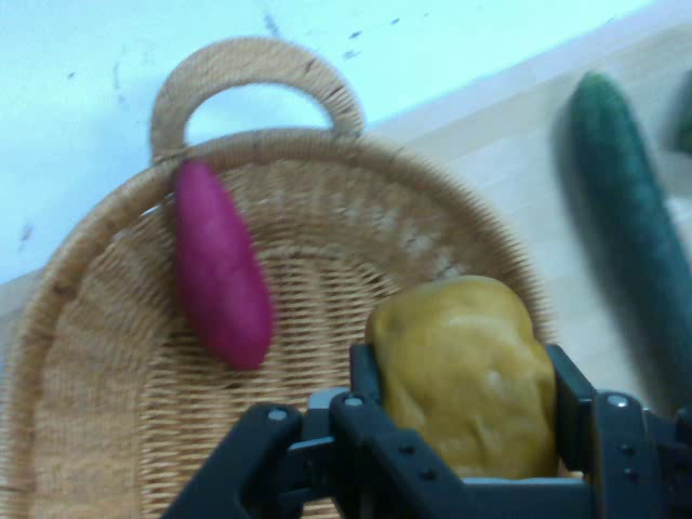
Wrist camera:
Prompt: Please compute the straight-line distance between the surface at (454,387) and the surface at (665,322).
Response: 9.8 in

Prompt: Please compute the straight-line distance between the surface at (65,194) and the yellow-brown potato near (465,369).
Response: 13.6 in

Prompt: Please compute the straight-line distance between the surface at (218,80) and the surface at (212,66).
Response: 0.3 in

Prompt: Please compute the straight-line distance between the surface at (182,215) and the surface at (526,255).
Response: 6.8 in

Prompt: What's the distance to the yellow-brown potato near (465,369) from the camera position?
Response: 6.1 in

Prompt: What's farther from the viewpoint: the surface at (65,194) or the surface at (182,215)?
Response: the surface at (65,194)

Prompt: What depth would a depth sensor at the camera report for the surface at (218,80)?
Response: 13.1 in

